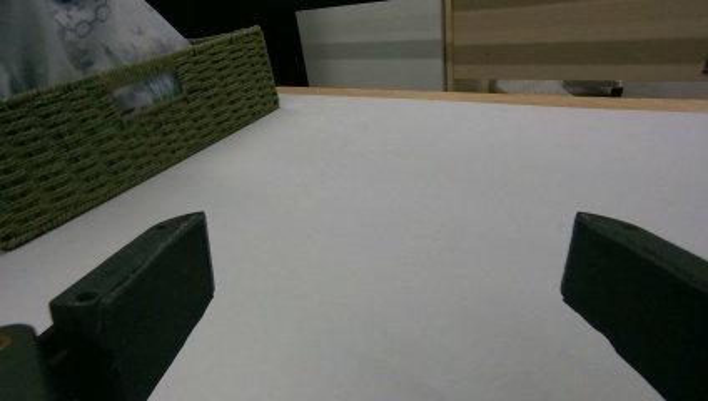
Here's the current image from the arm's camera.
Can you tell how far the surface at x=62, y=106 is from the camera? Tell me briefly.
Roughly 13.5 inches.
I'd like the distance from the camera to the surface at x=328, y=19. Tell me briefly.
That's 65.0 inches.
Next, the distance between the surface at x=219, y=353 and the surface at x=62, y=106. Tell me briefly.
Roughly 11.9 inches.
